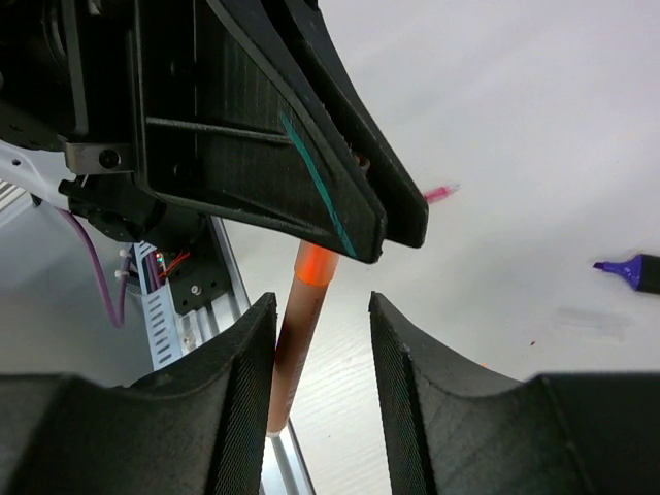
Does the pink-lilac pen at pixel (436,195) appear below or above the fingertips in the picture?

above

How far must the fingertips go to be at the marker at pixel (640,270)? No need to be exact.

approximately 25 centimeters

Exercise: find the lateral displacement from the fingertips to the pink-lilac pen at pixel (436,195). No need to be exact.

10 centimeters to the right

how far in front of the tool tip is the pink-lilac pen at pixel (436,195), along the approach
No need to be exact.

approximately 20 centimeters

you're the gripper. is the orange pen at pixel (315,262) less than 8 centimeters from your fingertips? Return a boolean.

true

